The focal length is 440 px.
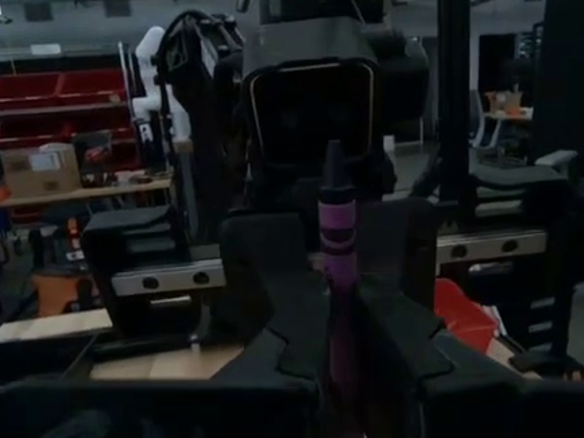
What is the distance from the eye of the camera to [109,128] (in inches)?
139.91

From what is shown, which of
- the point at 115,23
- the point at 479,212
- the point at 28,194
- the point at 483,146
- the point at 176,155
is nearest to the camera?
the point at 479,212

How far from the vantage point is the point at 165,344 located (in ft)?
2.102

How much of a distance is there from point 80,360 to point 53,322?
21.7cm

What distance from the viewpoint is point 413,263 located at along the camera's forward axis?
0.501 feet

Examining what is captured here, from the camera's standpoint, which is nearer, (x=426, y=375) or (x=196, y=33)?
(x=426, y=375)

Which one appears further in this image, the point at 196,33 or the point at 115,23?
the point at 115,23

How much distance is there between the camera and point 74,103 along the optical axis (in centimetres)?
347.8

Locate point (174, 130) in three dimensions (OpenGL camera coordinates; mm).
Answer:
(-675, 514, -2544)

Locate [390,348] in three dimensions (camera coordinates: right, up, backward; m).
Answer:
(0.017, -0.022, -0.073)

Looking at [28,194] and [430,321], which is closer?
[430,321]

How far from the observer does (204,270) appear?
175 mm

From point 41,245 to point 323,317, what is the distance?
2.642 metres

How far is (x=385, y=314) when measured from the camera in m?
0.080

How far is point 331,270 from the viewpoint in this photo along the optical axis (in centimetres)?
10.2

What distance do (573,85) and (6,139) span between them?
3.895 m

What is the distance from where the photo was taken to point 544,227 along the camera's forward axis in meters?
0.164

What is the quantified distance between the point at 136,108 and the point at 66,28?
2.408 meters

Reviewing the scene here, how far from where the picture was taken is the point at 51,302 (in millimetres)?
2156

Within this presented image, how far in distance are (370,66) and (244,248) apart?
7.8cm

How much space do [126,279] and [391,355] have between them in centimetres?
13.1

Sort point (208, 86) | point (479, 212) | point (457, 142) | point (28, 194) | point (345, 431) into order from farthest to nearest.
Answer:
point (28, 194) > point (457, 142) > point (208, 86) > point (479, 212) > point (345, 431)

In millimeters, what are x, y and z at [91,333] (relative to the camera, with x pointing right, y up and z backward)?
(-301, -172, -665)
